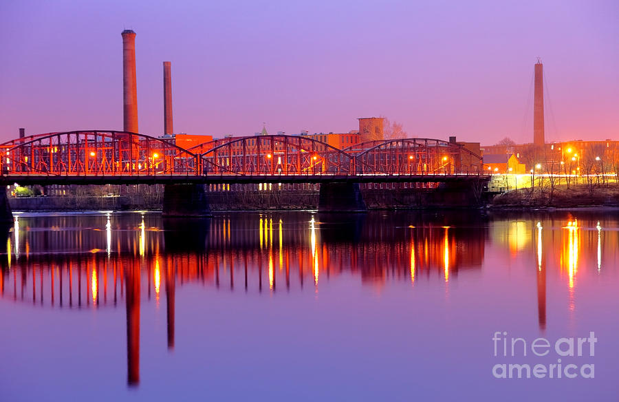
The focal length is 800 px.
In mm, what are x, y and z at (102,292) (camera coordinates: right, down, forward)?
(-8596, 3790, 33250)

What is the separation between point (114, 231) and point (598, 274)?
44.8 m

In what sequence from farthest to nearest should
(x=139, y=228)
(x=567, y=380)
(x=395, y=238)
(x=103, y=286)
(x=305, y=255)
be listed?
(x=139, y=228) → (x=395, y=238) → (x=305, y=255) → (x=103, y=286) → (x=567, y=380)

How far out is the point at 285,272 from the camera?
39.0m

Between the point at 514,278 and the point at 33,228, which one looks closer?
the point at 514,278

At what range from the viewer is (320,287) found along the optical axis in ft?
112

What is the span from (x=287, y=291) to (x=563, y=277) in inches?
499

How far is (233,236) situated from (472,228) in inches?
826

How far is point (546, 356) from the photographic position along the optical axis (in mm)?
21562

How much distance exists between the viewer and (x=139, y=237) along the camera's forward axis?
61031 mm

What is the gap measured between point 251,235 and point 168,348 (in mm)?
40625

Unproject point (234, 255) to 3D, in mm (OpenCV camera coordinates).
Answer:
(-4519, 3240, 47969)

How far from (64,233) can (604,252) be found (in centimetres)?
4349

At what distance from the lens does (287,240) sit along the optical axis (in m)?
57.9

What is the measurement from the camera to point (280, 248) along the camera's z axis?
2021 inches

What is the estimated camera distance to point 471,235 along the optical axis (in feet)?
197

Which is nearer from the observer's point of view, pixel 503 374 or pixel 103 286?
pixel 503 374

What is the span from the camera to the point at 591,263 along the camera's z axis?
134 feet

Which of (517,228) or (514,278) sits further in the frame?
(517,228)

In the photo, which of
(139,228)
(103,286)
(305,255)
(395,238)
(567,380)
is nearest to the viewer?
(567,380)

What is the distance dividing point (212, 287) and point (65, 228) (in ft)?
149

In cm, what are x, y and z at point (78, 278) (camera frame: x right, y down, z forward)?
(-1081, 363, 3747)

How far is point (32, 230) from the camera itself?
71.4 meters
